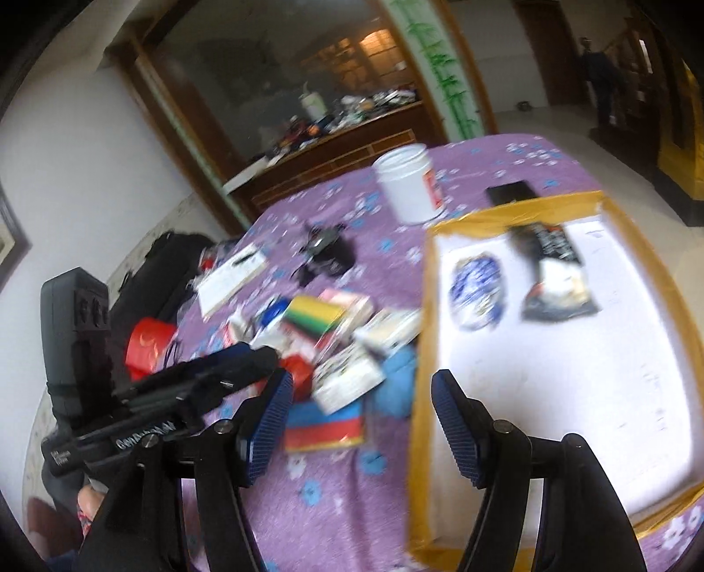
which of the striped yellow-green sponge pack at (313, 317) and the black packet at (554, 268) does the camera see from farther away the striped yellow-green sponge pack
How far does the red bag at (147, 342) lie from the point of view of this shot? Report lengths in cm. around 77.8 cm
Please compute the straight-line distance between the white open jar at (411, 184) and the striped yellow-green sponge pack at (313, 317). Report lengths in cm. around 22.9 cm
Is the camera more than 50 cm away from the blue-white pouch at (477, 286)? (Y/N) N
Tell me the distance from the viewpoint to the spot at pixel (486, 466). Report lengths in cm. around 6.1 cm
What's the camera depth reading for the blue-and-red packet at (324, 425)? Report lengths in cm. around 21.1 cm
